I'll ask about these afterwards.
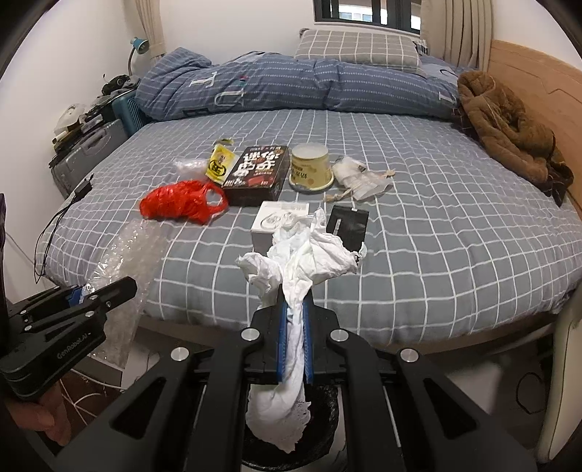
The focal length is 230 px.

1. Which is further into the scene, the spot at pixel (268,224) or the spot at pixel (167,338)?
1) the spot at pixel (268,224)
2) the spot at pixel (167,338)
2
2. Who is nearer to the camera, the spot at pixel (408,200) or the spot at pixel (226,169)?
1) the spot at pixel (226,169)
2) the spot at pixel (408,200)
2
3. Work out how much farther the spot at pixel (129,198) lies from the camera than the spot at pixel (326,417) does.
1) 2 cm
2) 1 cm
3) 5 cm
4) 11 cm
4
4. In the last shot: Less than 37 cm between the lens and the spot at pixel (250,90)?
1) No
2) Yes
1
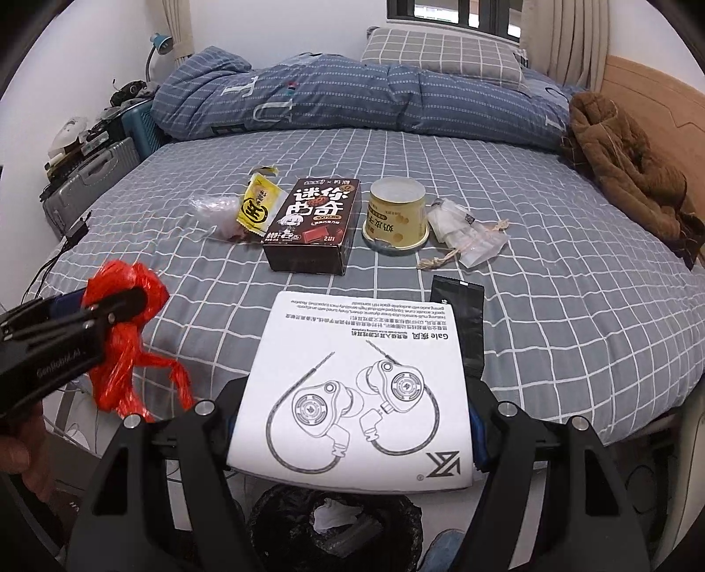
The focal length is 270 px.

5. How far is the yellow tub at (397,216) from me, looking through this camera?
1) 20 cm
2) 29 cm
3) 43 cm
2
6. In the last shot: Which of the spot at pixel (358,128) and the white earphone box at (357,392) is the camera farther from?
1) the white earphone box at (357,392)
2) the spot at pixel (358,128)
2
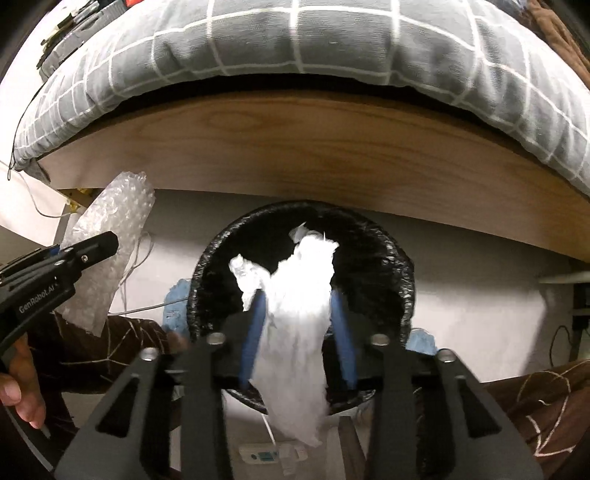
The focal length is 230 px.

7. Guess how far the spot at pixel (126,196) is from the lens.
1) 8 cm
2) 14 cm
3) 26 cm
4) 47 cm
2
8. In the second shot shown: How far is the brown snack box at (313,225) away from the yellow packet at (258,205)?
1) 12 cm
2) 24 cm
1
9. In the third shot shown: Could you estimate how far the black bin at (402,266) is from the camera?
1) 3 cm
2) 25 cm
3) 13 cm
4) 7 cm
2
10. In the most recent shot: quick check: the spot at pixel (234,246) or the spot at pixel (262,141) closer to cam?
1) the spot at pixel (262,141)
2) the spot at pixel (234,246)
1
